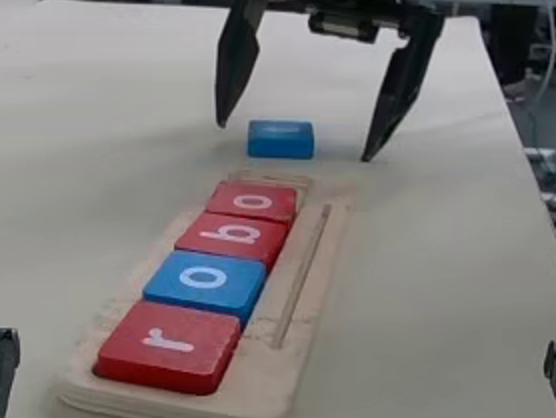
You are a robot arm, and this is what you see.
The photo places the spot at (x=181, y=353) at a depth of one hundred eighty-eight millimetres.
Of the spot at (x=513, y=177) and the spot at (x=423, y=241), nearest the camera position is the spot at (x=423, y=241).
A string stretched from the spot at (x=513, y=177) to the spot at (x=385, y=13) would measure ninety-two millimetres.
The estimated depth of the spot at (x=141, y=283) from the camera is two hundred thirty millimetres.
The photo places the spot at (x=153, y=213) at a depth of two hundred ninety-nine millimetres.
